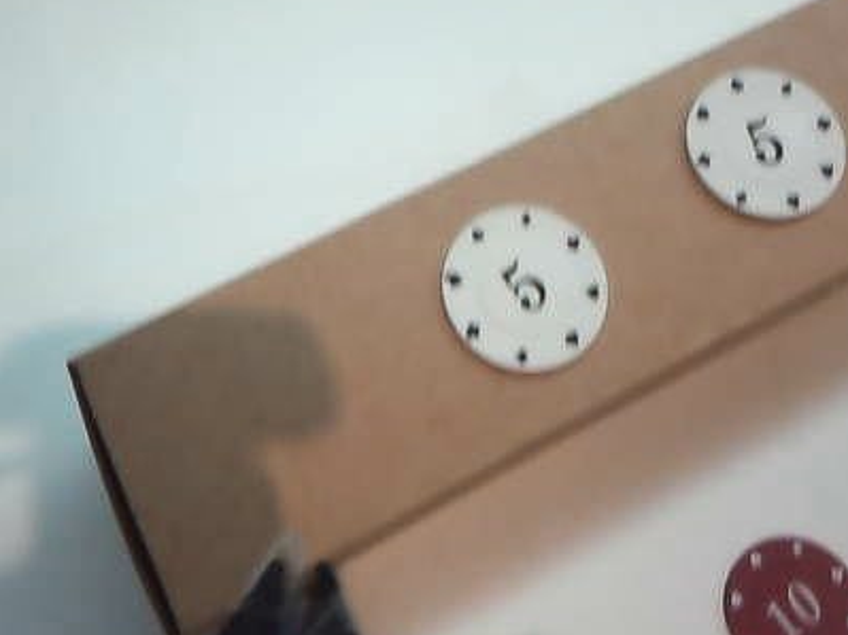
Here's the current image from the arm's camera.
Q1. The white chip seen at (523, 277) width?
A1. 3.8 centimetres

